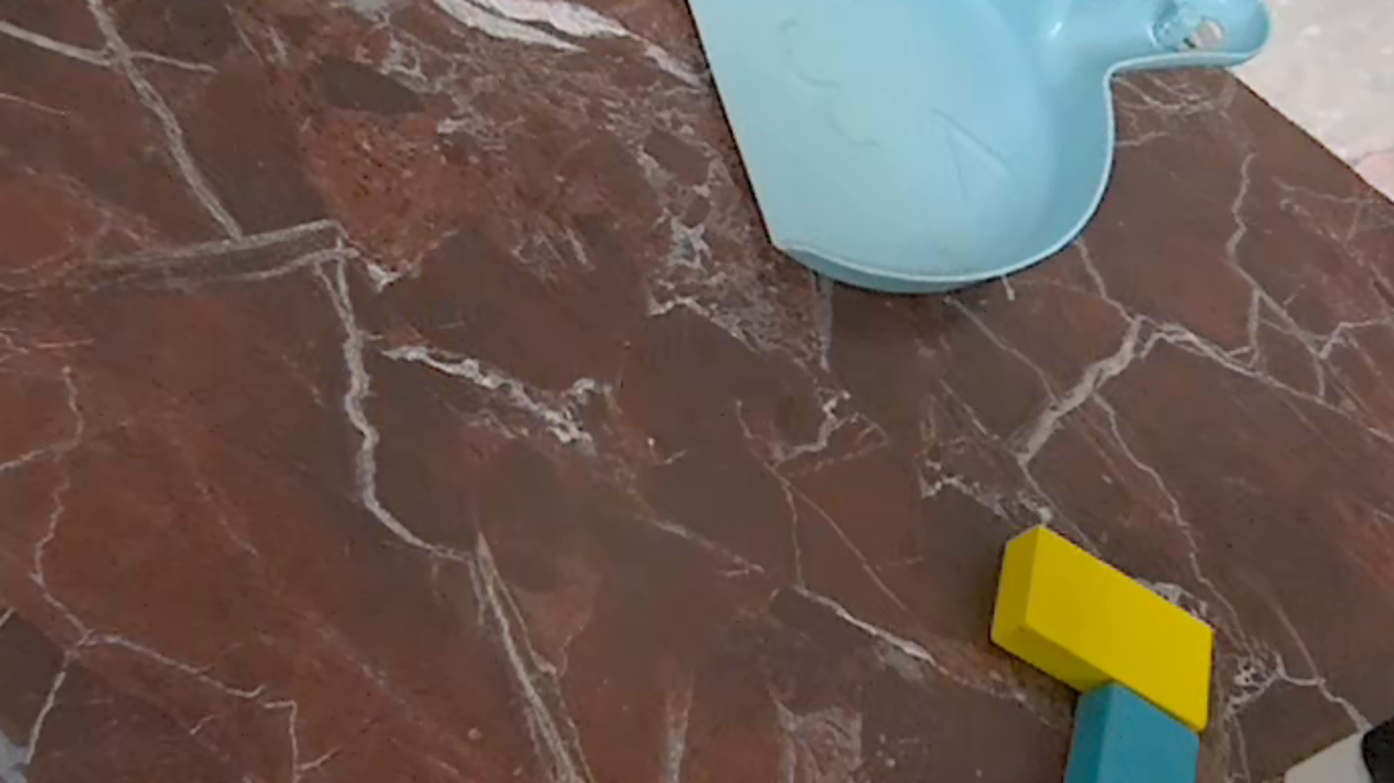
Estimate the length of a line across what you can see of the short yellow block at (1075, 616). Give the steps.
Physical span ≈ 6.5 cm
Endpoints: (1000, 574), (1207, 690)
Apparent span = √((1207 - 1000)² + (690 - 574)²) = 237 px
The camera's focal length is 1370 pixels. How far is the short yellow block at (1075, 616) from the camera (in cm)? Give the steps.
Distance from the camera = focal length · physical span / apparent span = 1370 · 6.5 / 237 = 37.6 cm
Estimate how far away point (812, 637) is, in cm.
34.3
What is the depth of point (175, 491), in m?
0.29
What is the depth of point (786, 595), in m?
0.34
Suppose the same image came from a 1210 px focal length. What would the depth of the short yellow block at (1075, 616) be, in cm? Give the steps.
Distance from the camera = focal length · physical span / apparent span = 1210 · 6.5 / 237 = 33.2 cm
